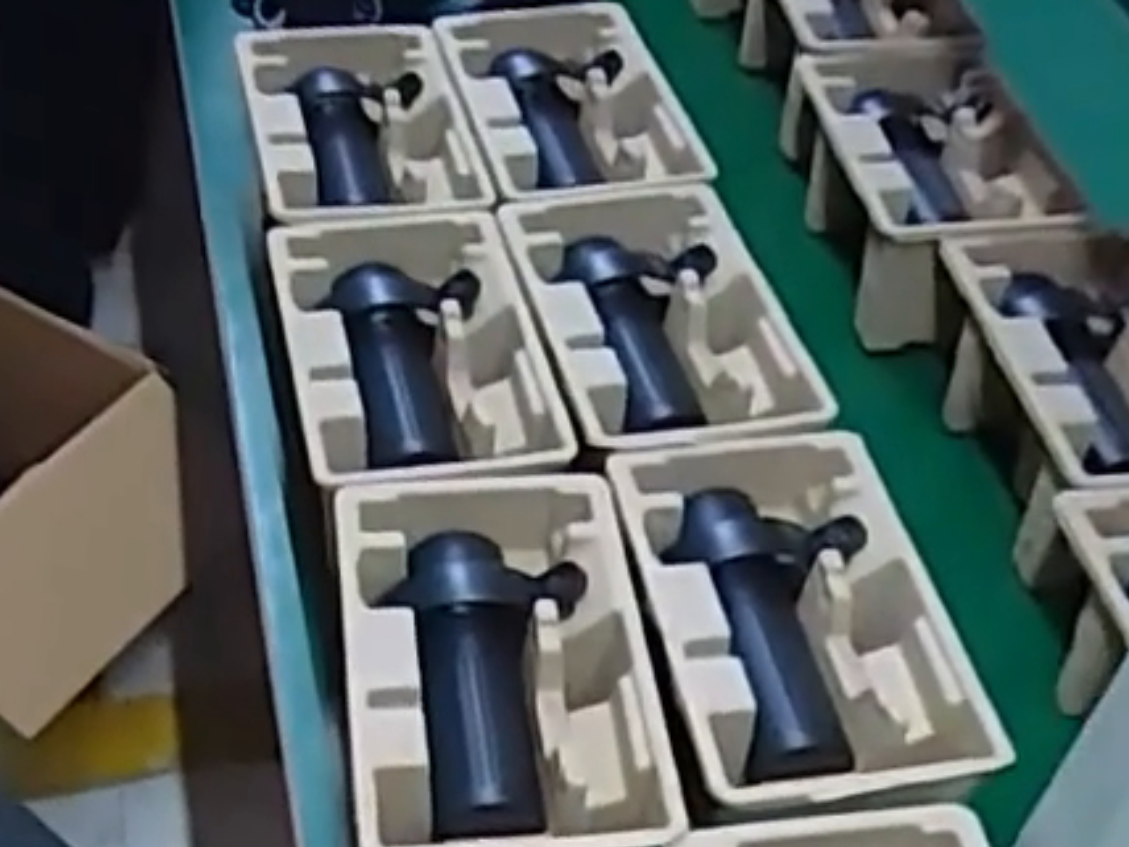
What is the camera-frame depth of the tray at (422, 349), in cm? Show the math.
Edge pixels: (268, 234), (573, 456)
Physical span across the view ≈ 22.0 cm
Span in the image = √((573 - 268)² + (456 - 234)²) = 377 px
Focal length ≈ 1540 px
Depth = focal length × physical span / span in the image = 1540 × 22.0 / 377 = 89.9 cm
